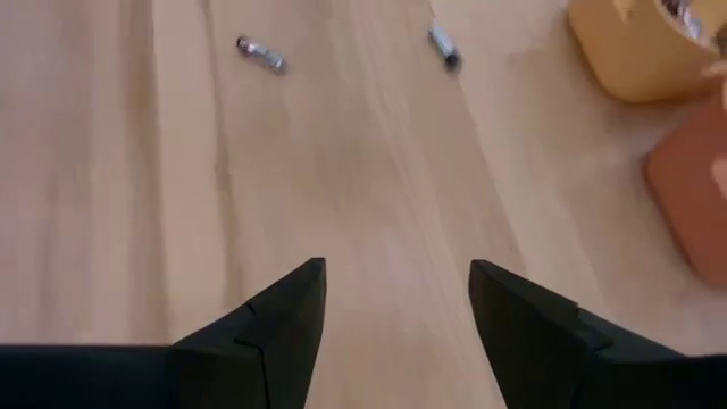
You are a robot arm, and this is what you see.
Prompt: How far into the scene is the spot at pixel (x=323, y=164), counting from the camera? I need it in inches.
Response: 10.3

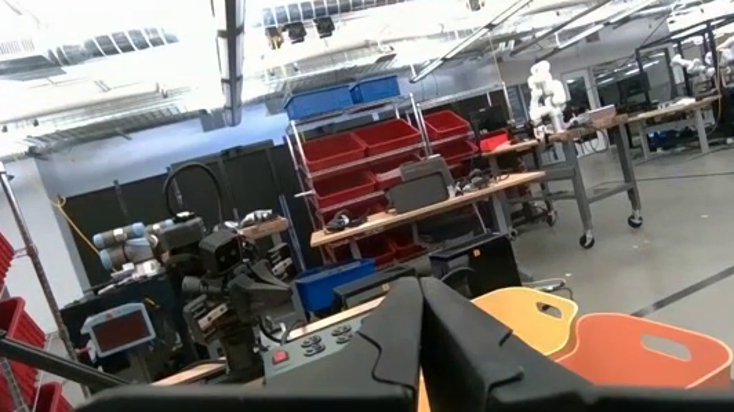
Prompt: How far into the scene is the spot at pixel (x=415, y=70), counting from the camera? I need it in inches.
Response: 186.8

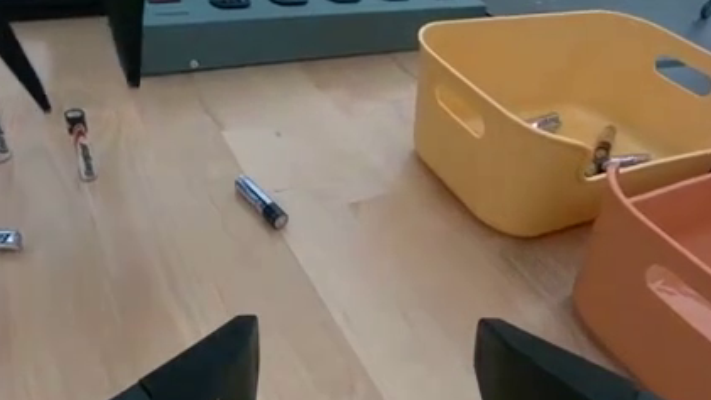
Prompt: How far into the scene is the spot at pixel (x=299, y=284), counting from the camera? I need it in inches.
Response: 10.8

